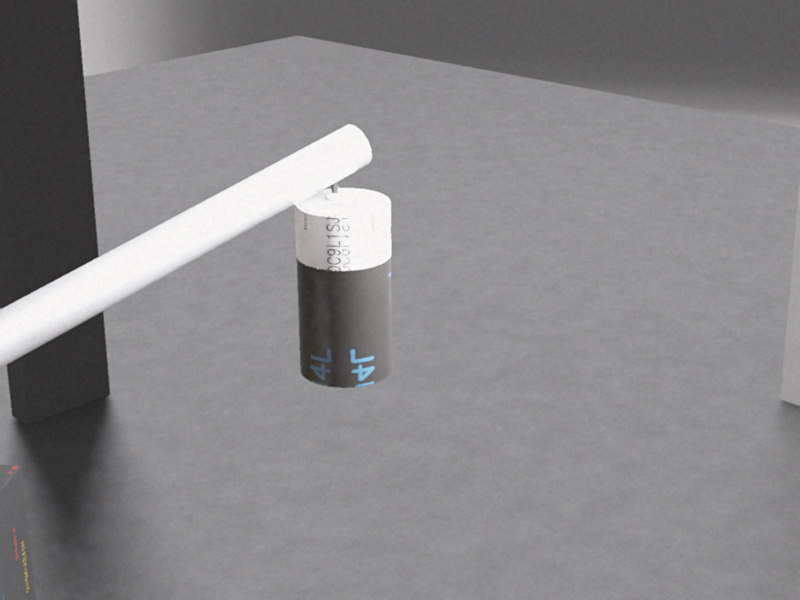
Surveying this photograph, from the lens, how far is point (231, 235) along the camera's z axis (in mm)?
385

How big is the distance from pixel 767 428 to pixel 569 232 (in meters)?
1.252

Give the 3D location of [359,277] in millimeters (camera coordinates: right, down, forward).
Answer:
(-11, -6, 403)

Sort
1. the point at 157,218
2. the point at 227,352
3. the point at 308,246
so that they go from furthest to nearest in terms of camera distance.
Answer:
the point at 157,218, the point at 227,352, the point at 308,246

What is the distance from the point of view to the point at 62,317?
0.358 meters

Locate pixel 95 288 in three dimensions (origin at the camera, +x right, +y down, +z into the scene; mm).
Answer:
(-73, -3, 362)

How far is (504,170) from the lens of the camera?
182.38 inches

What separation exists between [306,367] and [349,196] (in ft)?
0.162

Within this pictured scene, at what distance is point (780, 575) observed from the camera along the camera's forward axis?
240.1 centimetres

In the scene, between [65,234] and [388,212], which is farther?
[65,234]

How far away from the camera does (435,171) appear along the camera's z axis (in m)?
4.628

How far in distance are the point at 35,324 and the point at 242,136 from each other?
474.9cm

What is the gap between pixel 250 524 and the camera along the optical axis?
2570 mm

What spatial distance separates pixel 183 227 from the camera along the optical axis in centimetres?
37.7

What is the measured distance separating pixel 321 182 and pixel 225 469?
2407mm

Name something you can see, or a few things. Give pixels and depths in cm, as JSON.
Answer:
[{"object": "battery", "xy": [344, 287], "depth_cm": 40.3}]

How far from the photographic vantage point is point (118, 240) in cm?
402.0

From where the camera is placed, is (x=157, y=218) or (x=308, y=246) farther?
(x=157, y=218)
